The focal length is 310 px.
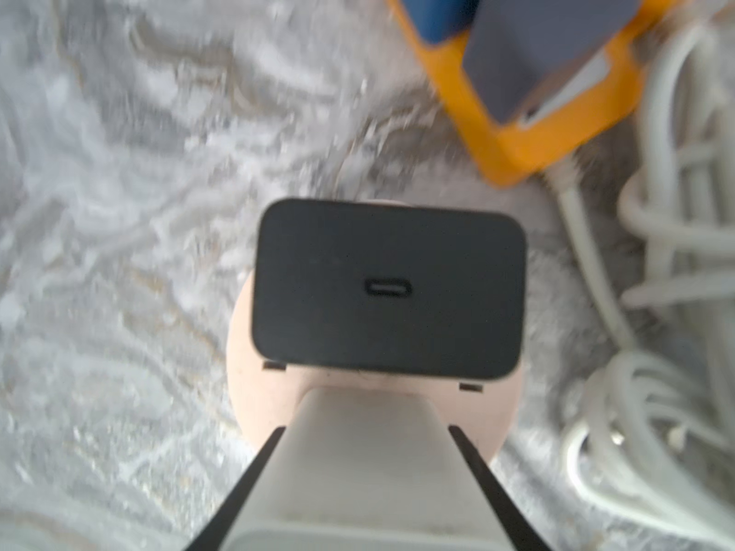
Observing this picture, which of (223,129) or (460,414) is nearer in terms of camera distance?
(460,414)

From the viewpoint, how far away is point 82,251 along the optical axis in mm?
152

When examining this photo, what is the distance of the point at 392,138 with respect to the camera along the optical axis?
0.143 meters

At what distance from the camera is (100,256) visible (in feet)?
0.498

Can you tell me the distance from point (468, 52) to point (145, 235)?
0.157 m

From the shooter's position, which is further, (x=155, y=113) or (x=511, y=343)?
(x=155, y=113)

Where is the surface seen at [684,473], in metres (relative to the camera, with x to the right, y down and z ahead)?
(0.105, 0.061, 0.101)

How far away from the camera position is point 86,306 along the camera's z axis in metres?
0.153

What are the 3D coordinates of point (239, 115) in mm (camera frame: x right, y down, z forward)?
(-60, -70, 145)

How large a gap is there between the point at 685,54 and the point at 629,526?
18.4 centimetres

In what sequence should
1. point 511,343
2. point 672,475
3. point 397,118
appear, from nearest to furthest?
point 511,343 < point 672,475 < point 397,118

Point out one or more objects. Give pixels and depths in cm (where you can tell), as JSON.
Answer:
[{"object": "black square charger", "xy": [388, 285], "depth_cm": 7.3}, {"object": "white plastic plug", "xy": [367, 480]}]

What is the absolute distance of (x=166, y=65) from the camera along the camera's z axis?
0.478ft

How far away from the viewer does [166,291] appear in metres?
0.151

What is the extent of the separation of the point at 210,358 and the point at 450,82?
157 mm

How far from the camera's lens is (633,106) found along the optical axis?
103 mm

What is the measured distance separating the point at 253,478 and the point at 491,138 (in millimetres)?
123

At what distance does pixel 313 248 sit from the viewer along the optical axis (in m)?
0.074
